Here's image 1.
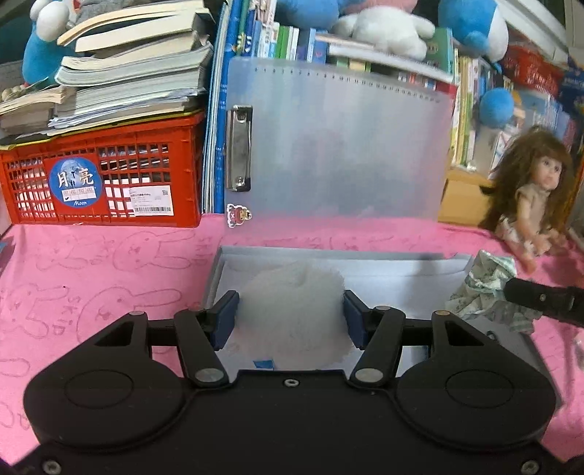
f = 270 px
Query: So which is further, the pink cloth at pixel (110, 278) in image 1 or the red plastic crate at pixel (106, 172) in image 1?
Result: red plastic crate
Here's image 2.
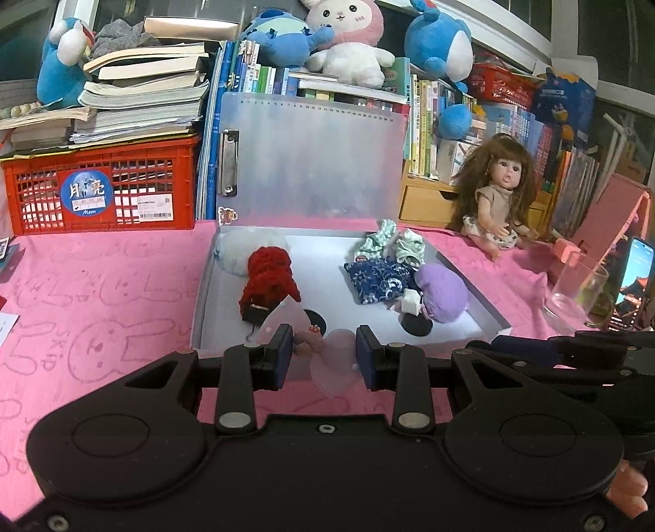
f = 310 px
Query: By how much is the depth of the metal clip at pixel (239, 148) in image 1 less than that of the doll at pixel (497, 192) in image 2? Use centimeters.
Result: 23.8
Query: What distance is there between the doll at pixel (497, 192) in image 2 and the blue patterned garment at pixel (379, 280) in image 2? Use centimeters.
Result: 38.1
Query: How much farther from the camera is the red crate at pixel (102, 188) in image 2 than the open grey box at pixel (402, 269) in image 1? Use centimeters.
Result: 9.7
